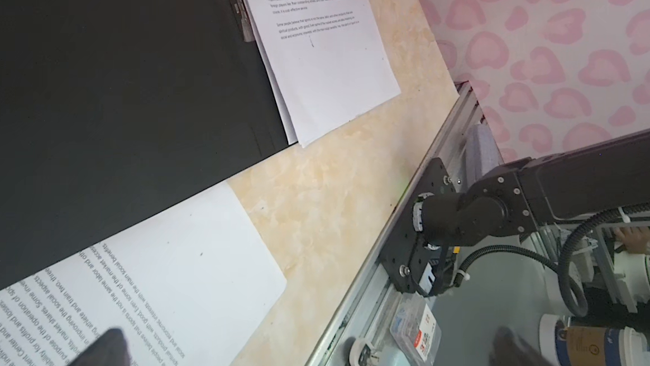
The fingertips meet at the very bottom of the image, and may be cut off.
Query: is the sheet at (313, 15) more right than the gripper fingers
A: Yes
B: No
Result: A
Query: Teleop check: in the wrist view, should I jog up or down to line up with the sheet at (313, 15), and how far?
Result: up: 0.4 in
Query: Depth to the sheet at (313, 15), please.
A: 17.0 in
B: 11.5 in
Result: A
